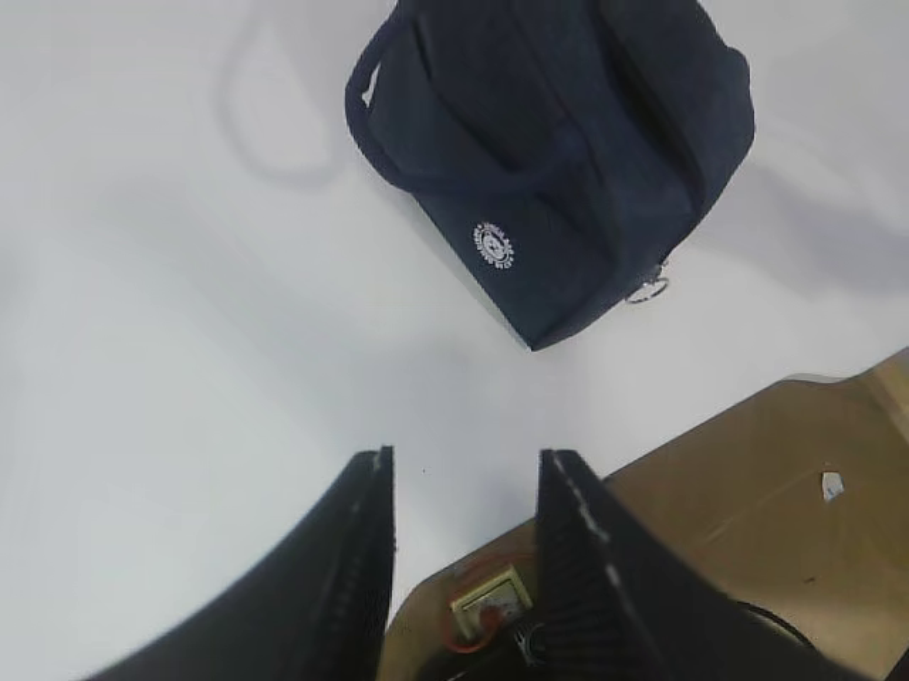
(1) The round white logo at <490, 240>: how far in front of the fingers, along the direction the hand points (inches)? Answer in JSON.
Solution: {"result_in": 13.3}
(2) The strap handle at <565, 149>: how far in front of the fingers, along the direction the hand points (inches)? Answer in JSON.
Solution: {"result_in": 9.9}
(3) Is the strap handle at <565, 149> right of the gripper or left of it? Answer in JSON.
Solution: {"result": "right"}
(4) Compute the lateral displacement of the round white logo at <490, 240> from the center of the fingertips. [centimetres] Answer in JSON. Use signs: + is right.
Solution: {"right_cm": 1.9}
